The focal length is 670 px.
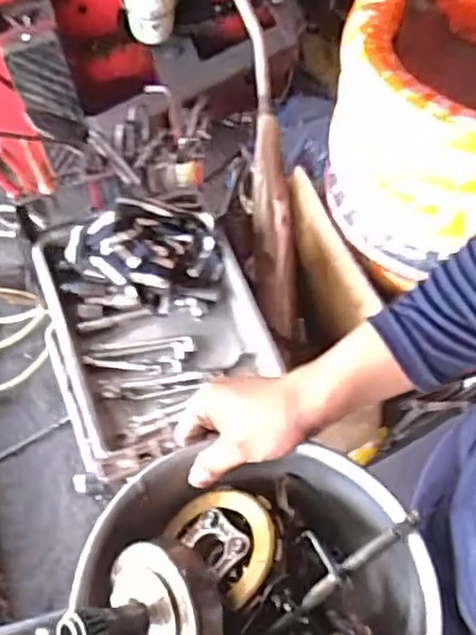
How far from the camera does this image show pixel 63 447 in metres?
1.532

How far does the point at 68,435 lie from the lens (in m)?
1.540

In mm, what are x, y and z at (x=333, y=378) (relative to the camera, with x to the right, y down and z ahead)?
(68, 48, 487)

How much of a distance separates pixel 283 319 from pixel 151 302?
32.3 centimetres

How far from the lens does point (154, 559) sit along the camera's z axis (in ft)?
1.509

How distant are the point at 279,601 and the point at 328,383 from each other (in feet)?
0.533

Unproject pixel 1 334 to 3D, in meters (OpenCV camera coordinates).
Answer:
(-0.594, 0.056, 1.675)

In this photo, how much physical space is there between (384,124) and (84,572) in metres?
0.888

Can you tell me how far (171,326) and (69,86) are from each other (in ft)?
2.146

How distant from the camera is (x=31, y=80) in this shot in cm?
154.4

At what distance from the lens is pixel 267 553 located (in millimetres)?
465

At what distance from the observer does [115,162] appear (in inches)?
51.04

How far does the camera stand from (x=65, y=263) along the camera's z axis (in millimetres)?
1312

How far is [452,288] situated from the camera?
19.14 inches

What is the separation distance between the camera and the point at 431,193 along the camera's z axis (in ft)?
3.785

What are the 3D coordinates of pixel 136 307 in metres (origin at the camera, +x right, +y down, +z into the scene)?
(-0.191, -0.007, 1.264)

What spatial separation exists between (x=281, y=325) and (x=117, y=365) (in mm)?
387

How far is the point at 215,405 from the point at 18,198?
0.910 metres
